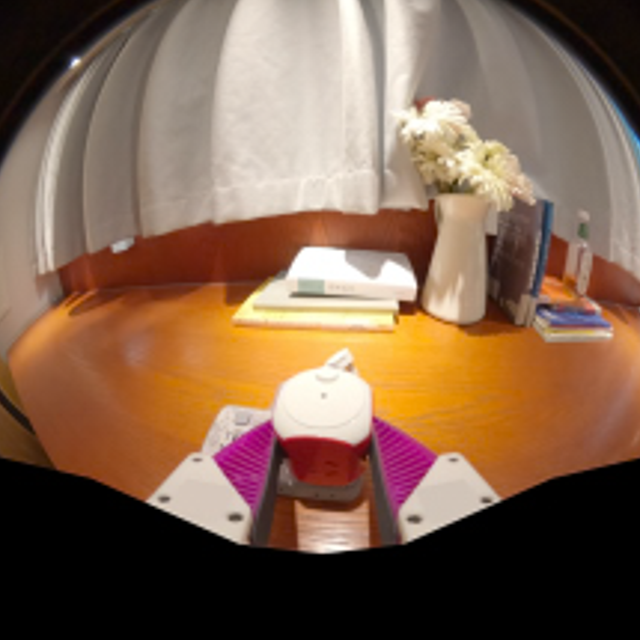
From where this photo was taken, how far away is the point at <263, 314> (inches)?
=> 17.7 inches.
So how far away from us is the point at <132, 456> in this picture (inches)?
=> 8.0 inches.
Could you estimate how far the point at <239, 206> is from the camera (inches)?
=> 16.0 inches.
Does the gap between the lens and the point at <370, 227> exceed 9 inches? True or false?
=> True.
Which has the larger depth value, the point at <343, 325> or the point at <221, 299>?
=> The point at <221, 299>.
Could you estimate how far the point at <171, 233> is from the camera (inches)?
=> 24.4 inches.
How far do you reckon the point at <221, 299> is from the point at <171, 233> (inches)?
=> 11.2 inches.
